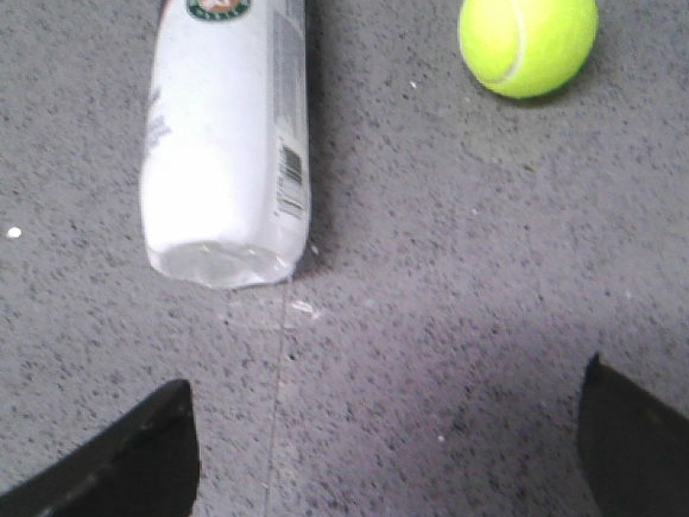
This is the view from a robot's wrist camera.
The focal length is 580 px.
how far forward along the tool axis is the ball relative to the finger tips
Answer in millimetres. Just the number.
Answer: 191
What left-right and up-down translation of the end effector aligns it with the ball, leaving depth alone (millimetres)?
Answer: right by 64, up by 71
